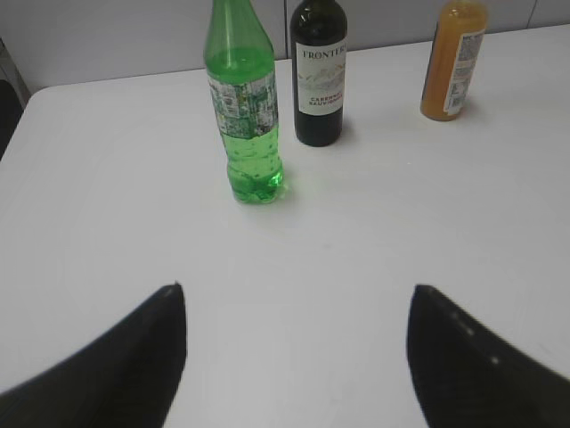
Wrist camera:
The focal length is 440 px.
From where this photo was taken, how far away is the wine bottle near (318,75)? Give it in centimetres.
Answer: ~47.5 centimeters
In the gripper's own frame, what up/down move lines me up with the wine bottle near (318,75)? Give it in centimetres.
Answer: up 3.4 centimeters
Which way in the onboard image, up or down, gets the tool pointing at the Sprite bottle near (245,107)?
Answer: up
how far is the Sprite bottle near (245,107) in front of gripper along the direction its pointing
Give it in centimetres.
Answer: ~29.6 centimeters
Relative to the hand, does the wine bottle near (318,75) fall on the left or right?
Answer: right
